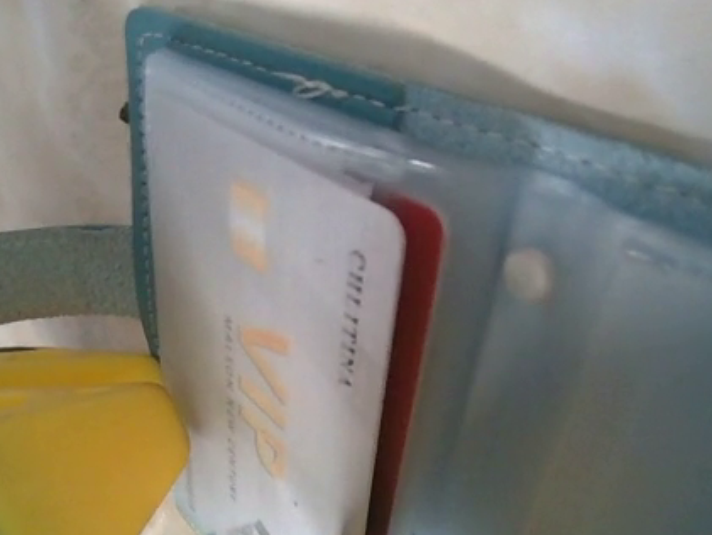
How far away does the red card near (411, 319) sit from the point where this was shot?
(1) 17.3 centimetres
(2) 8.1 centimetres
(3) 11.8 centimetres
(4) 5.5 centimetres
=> 2
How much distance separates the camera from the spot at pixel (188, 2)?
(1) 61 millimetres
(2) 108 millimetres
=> 2
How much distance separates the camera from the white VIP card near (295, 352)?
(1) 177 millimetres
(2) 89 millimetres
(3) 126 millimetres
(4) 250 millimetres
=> 2
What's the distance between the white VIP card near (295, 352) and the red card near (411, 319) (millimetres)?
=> 18 millimetres
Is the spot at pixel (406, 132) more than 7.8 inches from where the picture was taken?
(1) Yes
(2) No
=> 2
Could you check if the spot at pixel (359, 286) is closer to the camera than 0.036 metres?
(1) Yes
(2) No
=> 2
